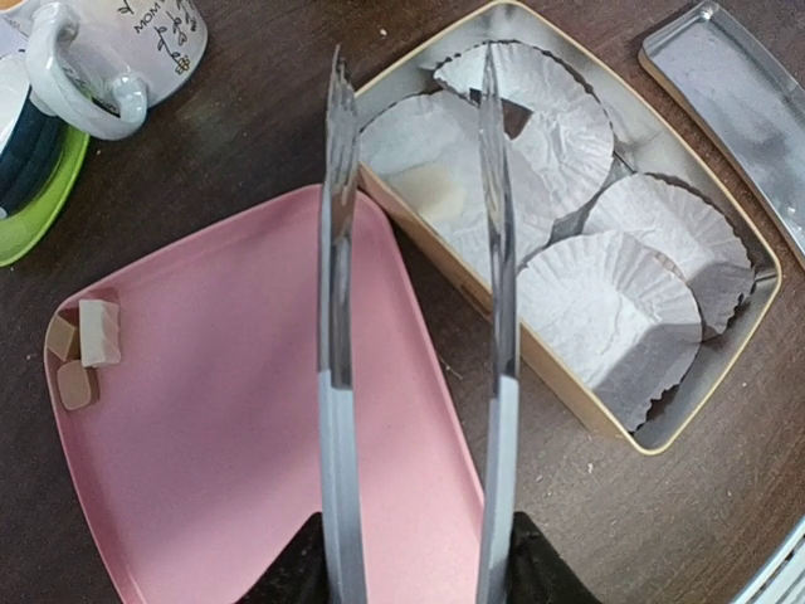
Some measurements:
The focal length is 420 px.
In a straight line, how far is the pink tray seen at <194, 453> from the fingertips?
approximately 15.1cm

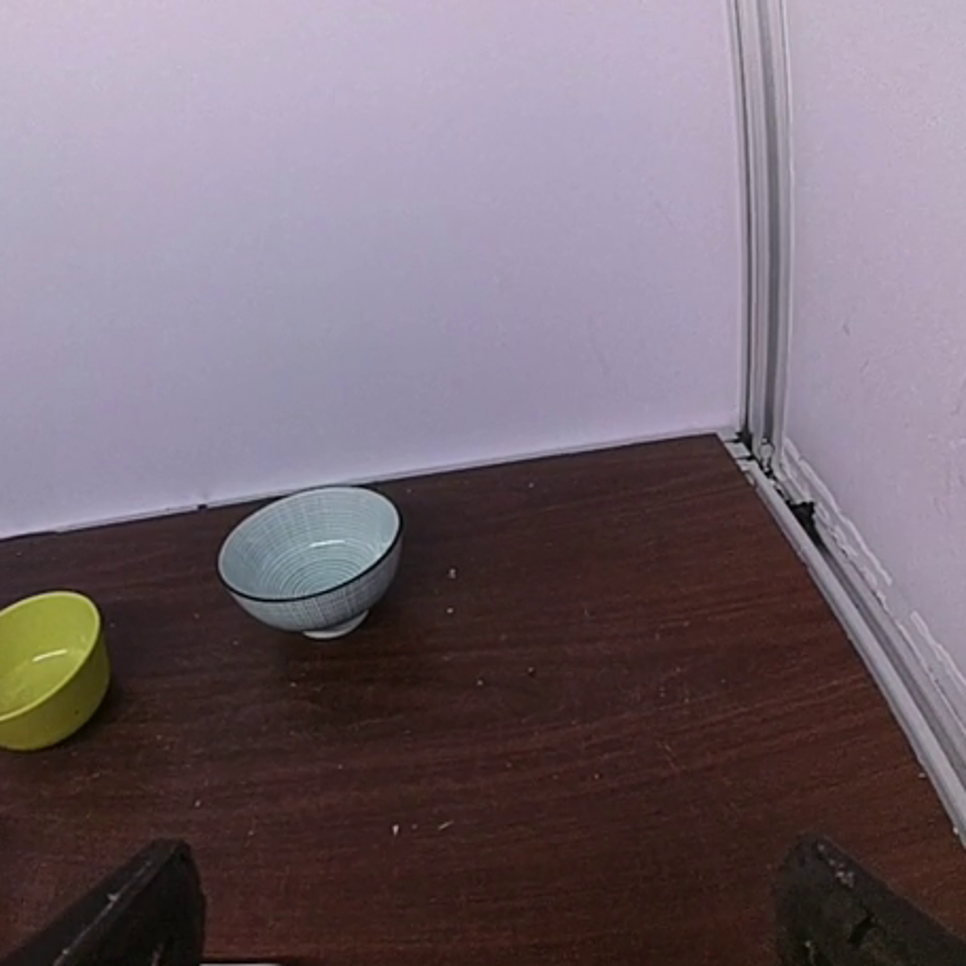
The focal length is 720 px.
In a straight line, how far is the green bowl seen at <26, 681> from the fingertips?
approximately 42.9cm

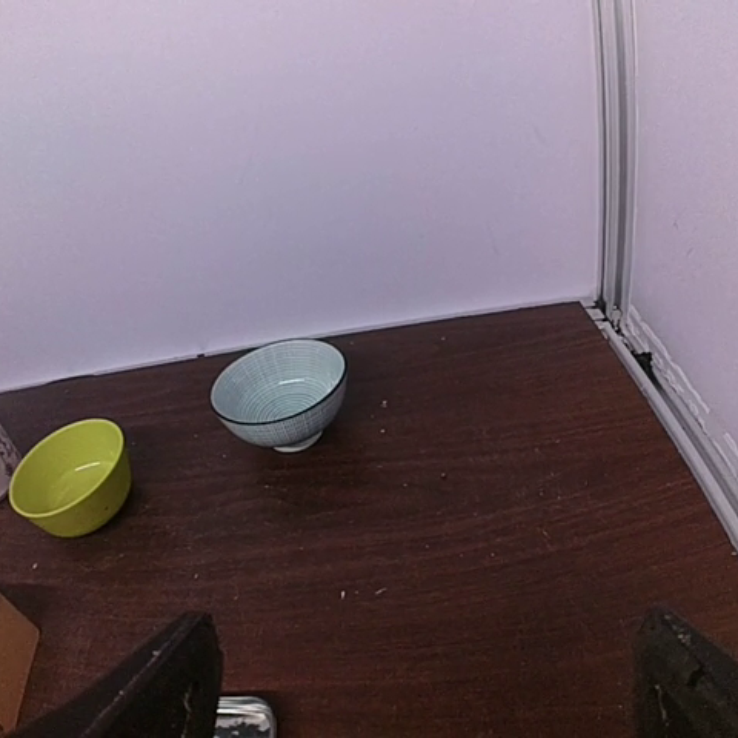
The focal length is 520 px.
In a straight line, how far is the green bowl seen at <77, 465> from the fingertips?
approximately 42.9cm

